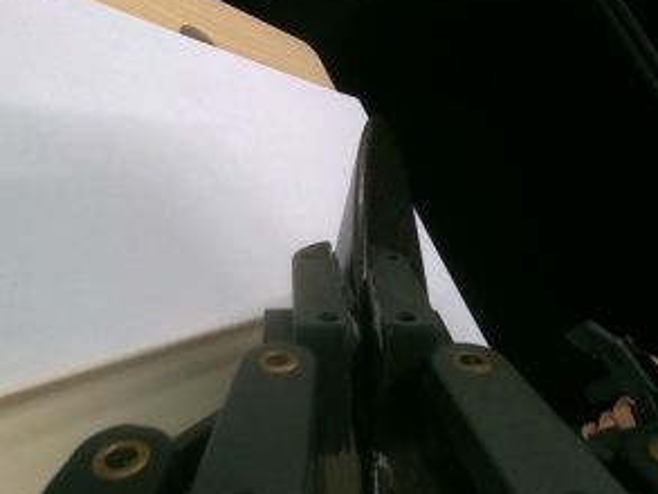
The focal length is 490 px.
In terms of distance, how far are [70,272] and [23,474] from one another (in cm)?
8.7

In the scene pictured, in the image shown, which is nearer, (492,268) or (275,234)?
(275,234)

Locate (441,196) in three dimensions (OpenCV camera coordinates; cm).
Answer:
(27.3, -12.3, 121.9)

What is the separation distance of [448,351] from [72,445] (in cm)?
16.4

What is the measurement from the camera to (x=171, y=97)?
1.083ft

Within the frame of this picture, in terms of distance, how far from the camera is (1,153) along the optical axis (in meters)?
0.212

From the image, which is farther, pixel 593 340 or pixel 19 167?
pixel 593 340

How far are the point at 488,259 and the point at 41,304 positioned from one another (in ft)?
3.624

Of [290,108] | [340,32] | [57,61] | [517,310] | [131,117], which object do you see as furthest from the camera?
[340,32]

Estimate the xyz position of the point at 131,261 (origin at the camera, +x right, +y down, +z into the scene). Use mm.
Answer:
(-101, 7, 242)

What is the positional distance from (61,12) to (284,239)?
201mm

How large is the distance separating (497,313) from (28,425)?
3.703 ft

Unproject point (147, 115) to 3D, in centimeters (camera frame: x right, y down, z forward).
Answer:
(-11.6, -8.3, 30.3)

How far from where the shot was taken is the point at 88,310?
211 millimetres

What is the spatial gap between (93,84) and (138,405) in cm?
18.9

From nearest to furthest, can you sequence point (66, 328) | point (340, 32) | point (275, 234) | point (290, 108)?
point (66, 328) → point (275, 234) → point (290, 108) → point (340, 32)

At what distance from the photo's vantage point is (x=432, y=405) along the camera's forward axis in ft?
0.239

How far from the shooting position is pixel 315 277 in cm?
10.5

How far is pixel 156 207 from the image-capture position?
0.895 ft

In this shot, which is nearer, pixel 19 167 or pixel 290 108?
pixel 19 167

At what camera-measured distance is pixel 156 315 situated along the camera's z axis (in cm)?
23.9

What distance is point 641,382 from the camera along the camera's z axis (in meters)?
0.408

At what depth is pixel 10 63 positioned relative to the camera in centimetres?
23.8
